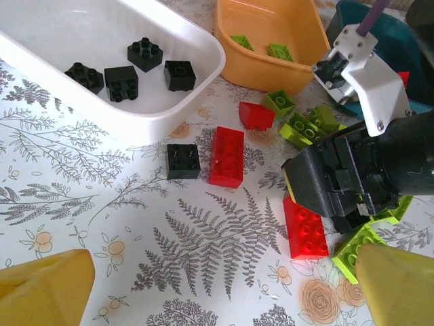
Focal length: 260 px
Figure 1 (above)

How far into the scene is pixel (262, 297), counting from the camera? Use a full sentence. From the viewpoint of this photo, pixel (262, 297) is 23.7 centimeters away.
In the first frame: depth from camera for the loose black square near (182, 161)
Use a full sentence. The distance between the lens and the loose black square near (182, 161) is 26.2 centimeters.
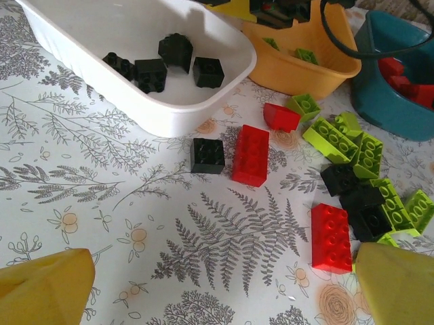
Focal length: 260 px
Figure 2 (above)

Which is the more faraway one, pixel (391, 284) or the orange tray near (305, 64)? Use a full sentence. Out of pixel (391, 284) and the orange tray near (305, 64), the one further from the camera is the orange tray near (305, 64).
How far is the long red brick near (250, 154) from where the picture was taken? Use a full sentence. From the viewpoint of this photo, the long red brick near (250, 154) is 27.9 centimeters away.
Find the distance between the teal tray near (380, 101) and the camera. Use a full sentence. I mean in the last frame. Measured from the camera, the teal tray near (380, 101) is 36.4 centimeters away.
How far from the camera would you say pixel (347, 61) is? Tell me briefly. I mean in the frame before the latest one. Pixel (347, 61) lies at roughly 18.9 centimeters from the camera.
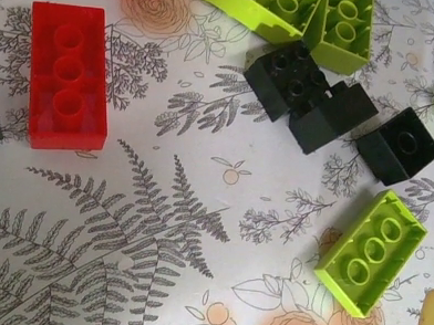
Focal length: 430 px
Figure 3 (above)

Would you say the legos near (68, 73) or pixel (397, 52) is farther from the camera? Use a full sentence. Checking the legos near (68, 73) against pixel (397, 52), the farther from the camera turns out to be pixel (397, 52).
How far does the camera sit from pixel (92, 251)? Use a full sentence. The estimated depth of pixel (92, 251) from the camera is 18.8 centimeters.
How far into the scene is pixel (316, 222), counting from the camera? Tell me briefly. The depth of pixel (316, 222) is 23.1 centimeters.
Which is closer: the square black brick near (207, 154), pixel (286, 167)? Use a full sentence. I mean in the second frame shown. Checking the square black brick near (207, 154) against pixel (286, 167), the one with less depth is the square black brick near (207, 154).
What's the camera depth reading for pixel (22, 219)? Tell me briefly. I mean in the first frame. From the lens, pixel (22, 219) is about 21.7 centimeters away.
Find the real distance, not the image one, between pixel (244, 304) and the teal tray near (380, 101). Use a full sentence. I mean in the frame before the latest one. Going straight from pixel (244, 304) to the teal tray near (380, 101) covers 32.1 centimeters.
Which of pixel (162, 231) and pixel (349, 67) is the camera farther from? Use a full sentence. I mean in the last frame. Ranking pixel (162, 231) and pixel (349, 67) by depth, the farther comes out as pixel (349, 67).
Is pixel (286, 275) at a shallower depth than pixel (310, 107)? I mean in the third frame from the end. Yes
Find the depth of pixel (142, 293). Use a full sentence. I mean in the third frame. Seen from the camera, pixel (142, 293) lies at a depth of 19.0 centimeters.
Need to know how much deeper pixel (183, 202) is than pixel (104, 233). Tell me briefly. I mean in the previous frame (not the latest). Relative to pixel (104, 233), pixel (183, 202) is further back by 3.4 centimeters.
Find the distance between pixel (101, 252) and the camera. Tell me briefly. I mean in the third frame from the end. In camera coordinates, pixel (101, 252) has a depth of 22.1 centimeters.
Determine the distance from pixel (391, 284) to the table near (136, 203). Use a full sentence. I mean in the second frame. The direct distance between pixel (391, 284) and the table near (136, 203) works out to 20.8 centimeters.
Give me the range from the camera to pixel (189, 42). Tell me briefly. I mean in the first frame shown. From the lens, pixel (189, 42) is about 32.2 centimeters away.
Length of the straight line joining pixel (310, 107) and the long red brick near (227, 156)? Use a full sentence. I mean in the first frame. Measured point to point, pixel (310, 107) and the long red brick near (227, 156) are 18.7 centimeters apart.
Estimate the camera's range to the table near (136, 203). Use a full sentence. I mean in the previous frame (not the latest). The camera is separated from the table near (136, 203) by 24.1 centimeters.
